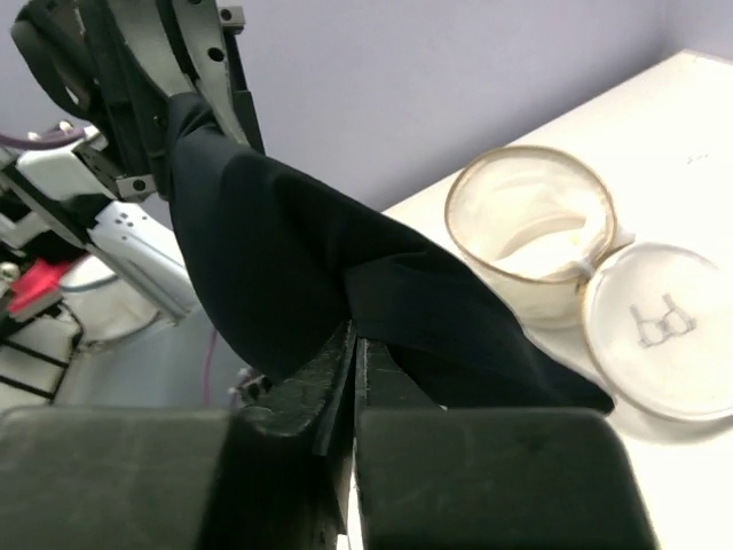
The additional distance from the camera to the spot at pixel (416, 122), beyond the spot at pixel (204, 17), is 56.1 cm.
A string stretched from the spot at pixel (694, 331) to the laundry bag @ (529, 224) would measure 21.9 cm.
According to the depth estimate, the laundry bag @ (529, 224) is 56.2 cm from the camera.
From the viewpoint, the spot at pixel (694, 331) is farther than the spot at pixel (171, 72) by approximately 20.3 cm.
